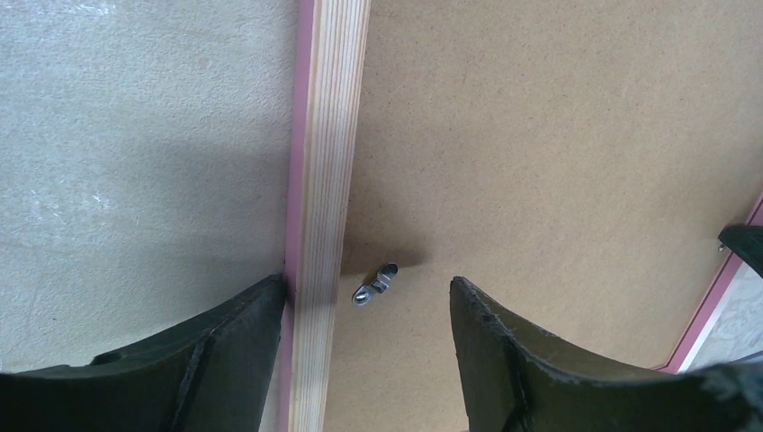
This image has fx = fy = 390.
the small metal clip located at <377, 287> ahead of fingertips along the gripper's pointing direction: 0.6 cm
end effector lateral offset to the small metal clip located at <377, 287>: right 0.4 cm
